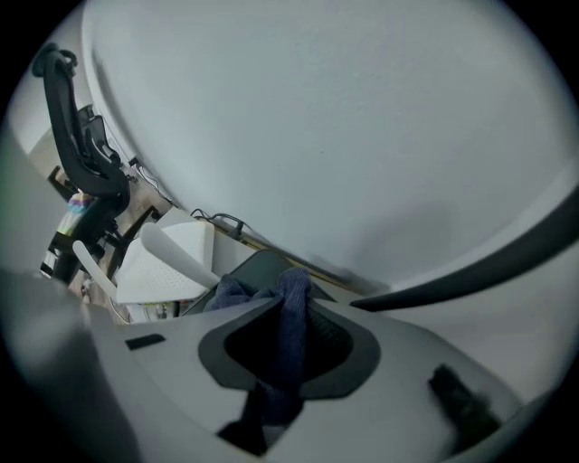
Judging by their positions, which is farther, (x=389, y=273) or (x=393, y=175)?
(x=389, y=273)

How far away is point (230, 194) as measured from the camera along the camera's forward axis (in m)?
0.216

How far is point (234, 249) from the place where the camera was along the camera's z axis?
0.668 feet

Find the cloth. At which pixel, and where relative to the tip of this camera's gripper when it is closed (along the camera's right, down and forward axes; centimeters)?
(289, 307), offset (0.7, 0.2, -1.6)

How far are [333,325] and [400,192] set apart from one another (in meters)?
0.103

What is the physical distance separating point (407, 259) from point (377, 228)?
5.4 cm

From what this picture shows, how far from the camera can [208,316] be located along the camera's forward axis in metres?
0.063

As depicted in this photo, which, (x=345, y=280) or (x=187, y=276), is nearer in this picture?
(x=187, y=276)

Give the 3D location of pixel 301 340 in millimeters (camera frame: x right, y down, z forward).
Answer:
(8, 76, 80)

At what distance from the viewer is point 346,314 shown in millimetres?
75

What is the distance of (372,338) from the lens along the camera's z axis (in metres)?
0.050

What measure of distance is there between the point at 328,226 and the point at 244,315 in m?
0.118

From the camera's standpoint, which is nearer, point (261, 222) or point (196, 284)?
point (196, 284)

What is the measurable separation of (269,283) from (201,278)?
0.064m

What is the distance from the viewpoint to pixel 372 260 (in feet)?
0.482

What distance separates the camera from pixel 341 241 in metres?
0.154

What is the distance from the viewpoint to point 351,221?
127 mm

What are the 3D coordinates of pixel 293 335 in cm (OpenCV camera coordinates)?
(0.2, 7.3, 8.1)

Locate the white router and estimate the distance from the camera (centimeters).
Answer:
(167, 261), 7.6 centimeters
